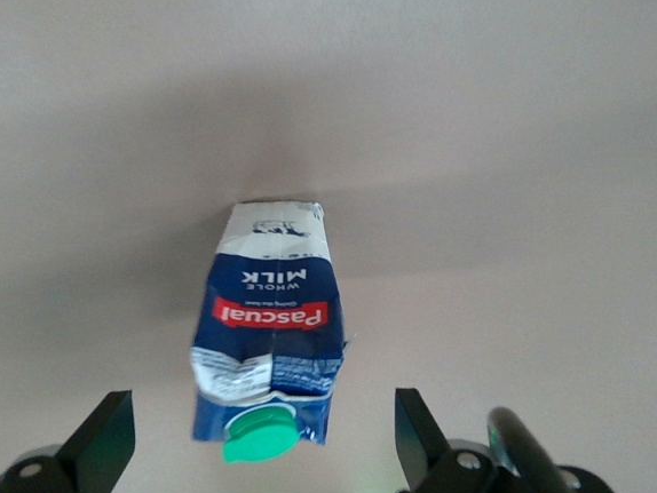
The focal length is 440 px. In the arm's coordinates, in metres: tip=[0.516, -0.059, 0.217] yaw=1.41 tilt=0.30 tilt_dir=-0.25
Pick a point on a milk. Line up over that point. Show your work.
Milk: pixel (266, 330)
Going straight down, the gripper lands at: (266, 378)
Offset right in the image: about -0.002 m
Offset up in the image: about 0.007 m
Image right, in the arm's axes = (cos(yaw), sin(yaw)) = (cos(1.41), sin(1.41)) = (0.160, 0.987)
Image up, in the arm's axes = (-sin(yaw), cos(yaw)) = (-0.987, 0.160)
Move = offset right * image right + offset up * image up = -0.002 * (0.160, 0.987) + 0.007 * (-0.987, 0.160) = (-0.007, -0.001) m
Goal = tip + move = (0.516, -0.059) + (-0.007, -0.001) = (0.509, -0.060) m
Length of the move = sqrt((-0.007)^2 + (-0.001)^2) = 0.007 m
Lined up to begin with (within 0.02 m)? 0.007 < 0.02, so yes
